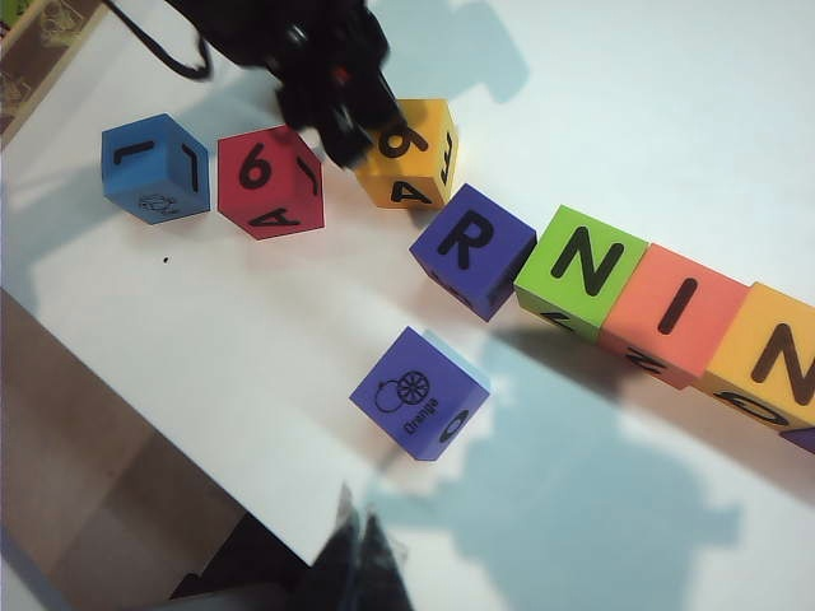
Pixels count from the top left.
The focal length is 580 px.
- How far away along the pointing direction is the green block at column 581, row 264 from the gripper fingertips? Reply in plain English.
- Looks like 21cm.
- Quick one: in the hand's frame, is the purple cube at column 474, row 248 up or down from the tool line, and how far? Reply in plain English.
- Go 6cm down.
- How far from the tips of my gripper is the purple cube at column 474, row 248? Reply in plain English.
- 24cm.
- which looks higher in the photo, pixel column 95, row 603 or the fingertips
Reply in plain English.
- In the photo, the fingertips appear higher than pixel column 95, row 603.
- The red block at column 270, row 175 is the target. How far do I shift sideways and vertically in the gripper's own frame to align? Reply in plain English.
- It's 9cm left and 4cm down.
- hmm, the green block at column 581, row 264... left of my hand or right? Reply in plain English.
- Right, no doubt.
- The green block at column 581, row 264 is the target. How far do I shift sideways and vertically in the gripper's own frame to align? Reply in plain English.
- Move the gripper 9cm right and 6cm down.
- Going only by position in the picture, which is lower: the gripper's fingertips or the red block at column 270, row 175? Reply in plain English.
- In the picture, the gripper's fingertips appear lower than the red block at column 270, row 175.
